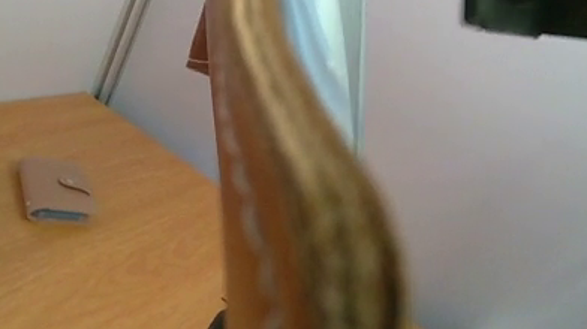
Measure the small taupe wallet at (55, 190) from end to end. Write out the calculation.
True size ≈ 8.1 cm
Edge pixels: (23, 190), (92, 190)
Size in the image = 92 - 23 = 69 px
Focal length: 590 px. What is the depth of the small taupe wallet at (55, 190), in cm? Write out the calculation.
Depth = focal length * true size / size in the image = 590 * 8.1 / 69 = 69.3 cm
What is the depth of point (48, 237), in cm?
64.4
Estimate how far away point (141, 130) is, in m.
0.98
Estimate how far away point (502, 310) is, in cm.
81.9
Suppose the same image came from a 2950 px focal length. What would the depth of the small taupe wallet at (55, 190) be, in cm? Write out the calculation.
Depth = focal length * true size / size in the image = 2950 * 8.1 / 69 = 346.3 cm
